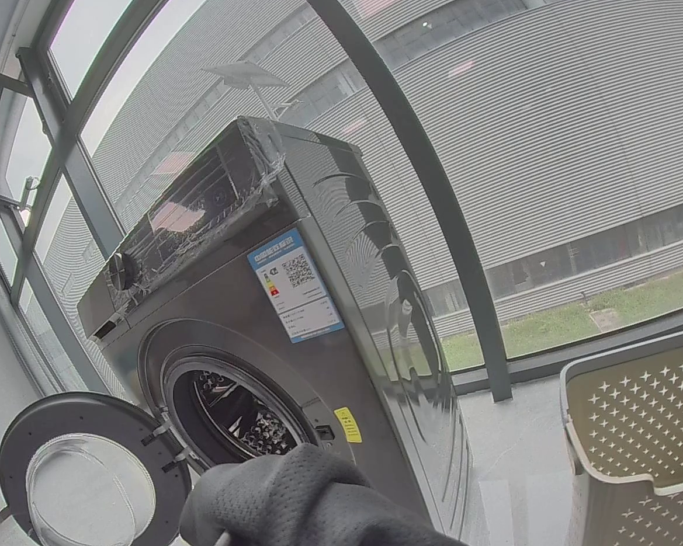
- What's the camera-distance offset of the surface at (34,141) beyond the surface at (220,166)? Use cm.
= 113.7
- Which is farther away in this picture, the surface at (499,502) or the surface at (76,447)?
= surface at (499,502)
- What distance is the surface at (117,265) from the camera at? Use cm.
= 38.6
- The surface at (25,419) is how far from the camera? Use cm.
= 34.3
